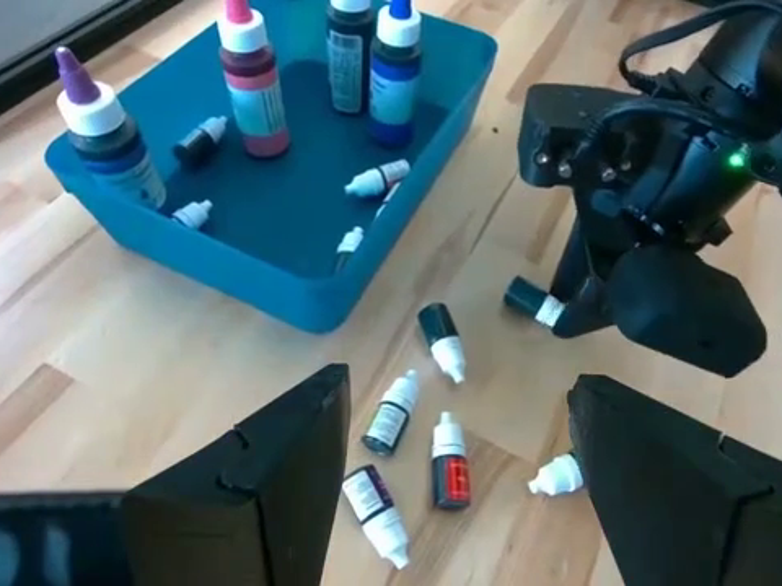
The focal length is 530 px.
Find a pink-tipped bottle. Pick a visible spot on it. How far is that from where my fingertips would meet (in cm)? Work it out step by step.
Where the fingertips would meet: pixel (466, 390), depth ~ 11.0 cm
Pink-tipped bottle: pixel (246, 54), depth ~ 33.6 cm
Ahead = object depth - fingertip depth = 33.6 - 11.0 = 22.6 cm
Right of the fingertips ~ -11.9 cm
Down from the fingertips ~ -17.6 cm
Total distance = sqrt(ahead**2 + right**2 + down**2) = sqrt(22.6**2 + (-11.9)**2 + (-17.6)**2) = 31.0 cm
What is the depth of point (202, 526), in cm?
4.5
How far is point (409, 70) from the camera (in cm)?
37.0
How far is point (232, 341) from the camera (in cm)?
31.6
